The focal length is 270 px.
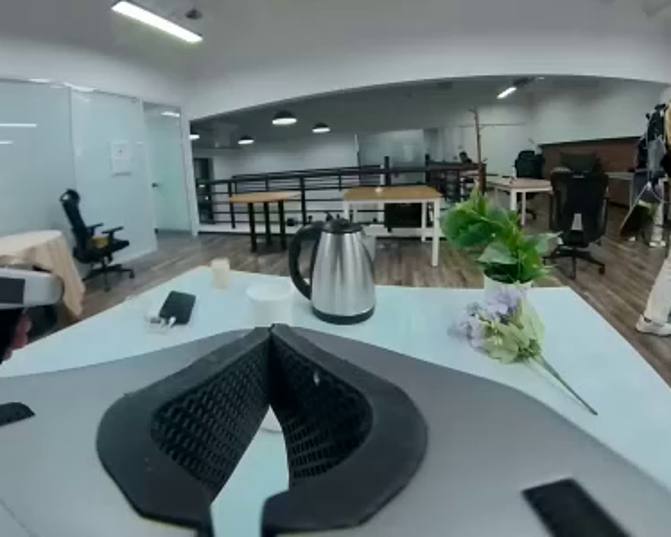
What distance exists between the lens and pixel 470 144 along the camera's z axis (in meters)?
4.038

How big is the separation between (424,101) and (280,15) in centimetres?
264.7

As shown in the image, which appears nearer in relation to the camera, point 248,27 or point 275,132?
point 248,27

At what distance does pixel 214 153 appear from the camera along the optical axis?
193.42 inches

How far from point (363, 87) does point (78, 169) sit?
3937 millimetres

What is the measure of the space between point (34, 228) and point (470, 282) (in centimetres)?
449.4

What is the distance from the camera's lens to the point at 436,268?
112.47 inches

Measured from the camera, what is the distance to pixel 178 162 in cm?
404.4

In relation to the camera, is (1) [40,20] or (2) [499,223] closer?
(2) [499,223]

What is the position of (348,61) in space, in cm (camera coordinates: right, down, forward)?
(31.7, -275.0, 305.9)

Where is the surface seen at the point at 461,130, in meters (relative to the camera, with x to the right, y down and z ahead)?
(2.138, -2.087, 3.969)

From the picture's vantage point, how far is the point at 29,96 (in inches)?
53.46

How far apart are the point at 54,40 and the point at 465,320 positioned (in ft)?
14.655

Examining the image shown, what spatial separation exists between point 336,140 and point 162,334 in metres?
4.598

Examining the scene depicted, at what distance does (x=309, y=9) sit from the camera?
107.53 inches

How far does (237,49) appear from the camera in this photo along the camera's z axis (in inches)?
123.66

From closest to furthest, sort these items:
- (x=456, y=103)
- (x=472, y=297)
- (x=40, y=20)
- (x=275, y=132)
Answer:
(x=472, y=297) < (x=40, y=20) < (x=456, y=103) < (x=275, y=132)

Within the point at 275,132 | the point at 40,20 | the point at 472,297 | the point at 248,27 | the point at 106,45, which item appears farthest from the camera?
the point at 275,132

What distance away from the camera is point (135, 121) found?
290.8cm

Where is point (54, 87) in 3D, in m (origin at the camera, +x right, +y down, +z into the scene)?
(-3.221, -1.967, 1.597)

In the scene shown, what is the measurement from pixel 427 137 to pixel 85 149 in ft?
16.660

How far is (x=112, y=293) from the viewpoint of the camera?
7.260ft
